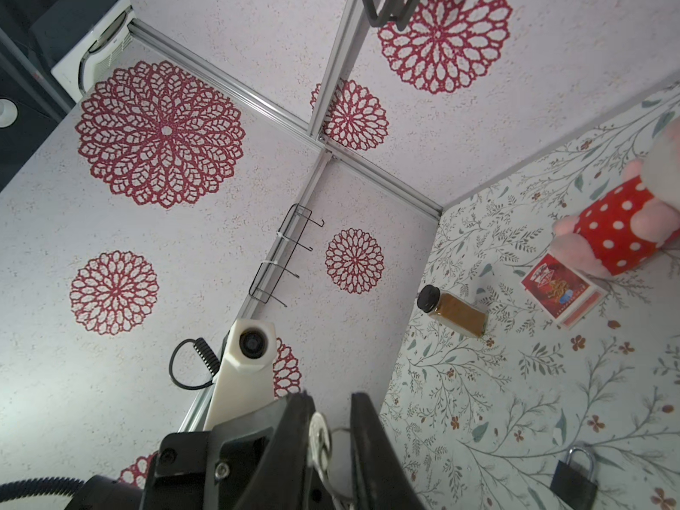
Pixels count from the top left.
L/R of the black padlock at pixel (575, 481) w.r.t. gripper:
right
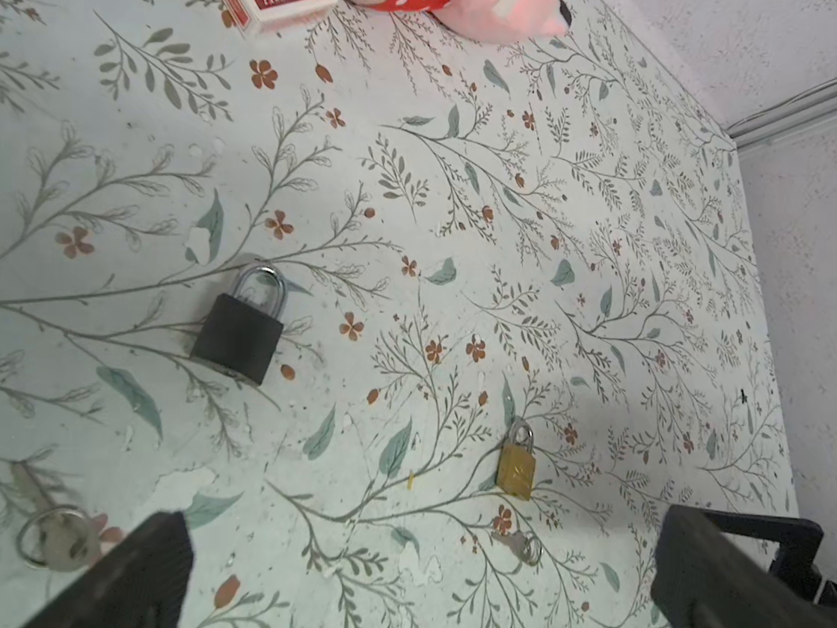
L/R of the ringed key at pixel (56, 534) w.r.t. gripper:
left
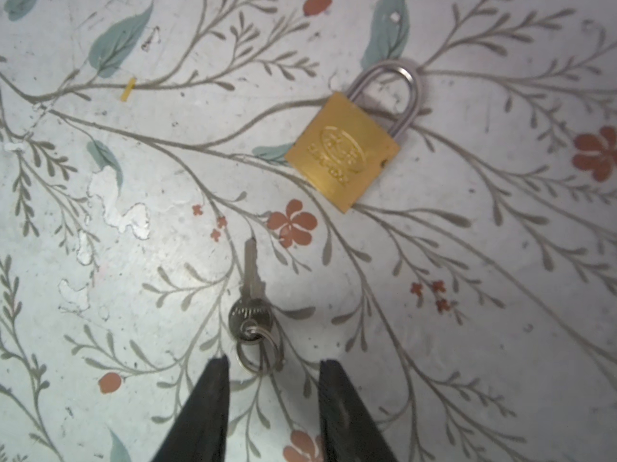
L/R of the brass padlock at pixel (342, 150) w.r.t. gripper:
right
